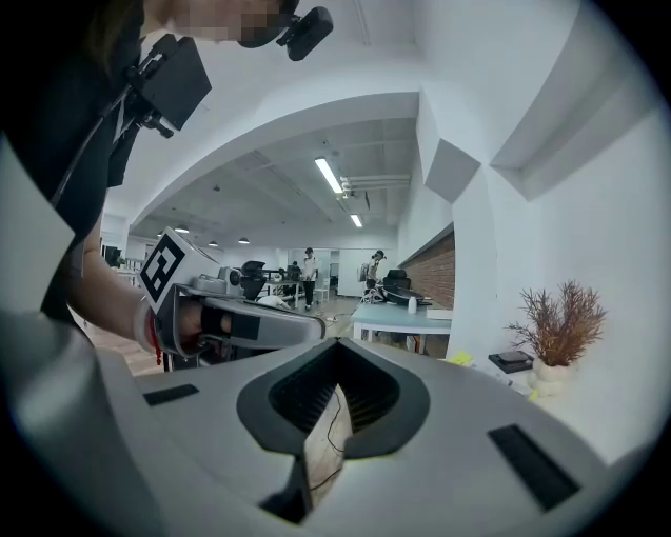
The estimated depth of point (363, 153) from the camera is 2.38 metres.
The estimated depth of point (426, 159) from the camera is 0.73 metres.
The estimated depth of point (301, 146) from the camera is 2.36 metres.
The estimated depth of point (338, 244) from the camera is 4.66 metres.
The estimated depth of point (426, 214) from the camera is 1.65 metres.
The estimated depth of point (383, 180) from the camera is 2.72 metres.
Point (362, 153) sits 2.39 metres from the camera.
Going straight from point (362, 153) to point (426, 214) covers 1.68 metres.
